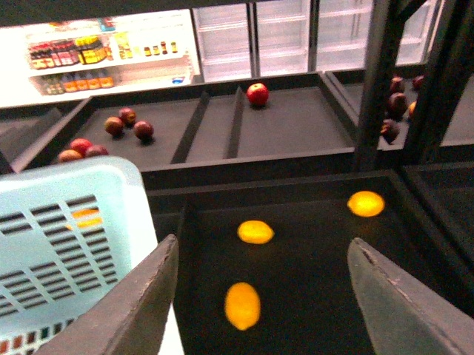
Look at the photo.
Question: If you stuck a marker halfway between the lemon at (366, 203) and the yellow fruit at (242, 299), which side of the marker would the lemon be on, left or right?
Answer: right

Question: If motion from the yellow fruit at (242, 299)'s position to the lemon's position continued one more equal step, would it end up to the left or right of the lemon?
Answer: right

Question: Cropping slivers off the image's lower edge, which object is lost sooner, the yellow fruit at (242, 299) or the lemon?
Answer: the yellow fruit

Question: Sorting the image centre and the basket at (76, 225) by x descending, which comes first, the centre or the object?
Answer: the centre

